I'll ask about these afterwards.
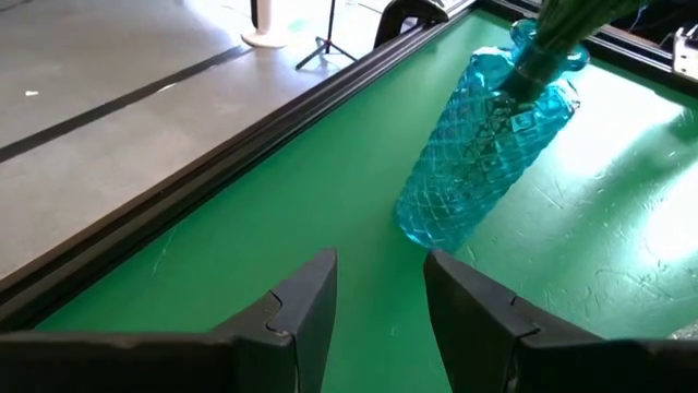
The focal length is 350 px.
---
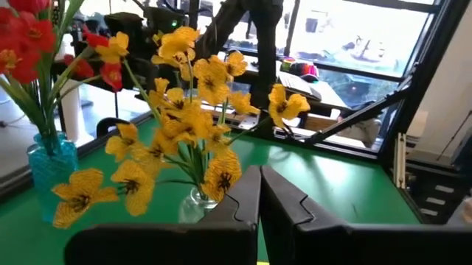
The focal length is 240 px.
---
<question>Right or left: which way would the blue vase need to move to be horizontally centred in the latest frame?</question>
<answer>right</answer>
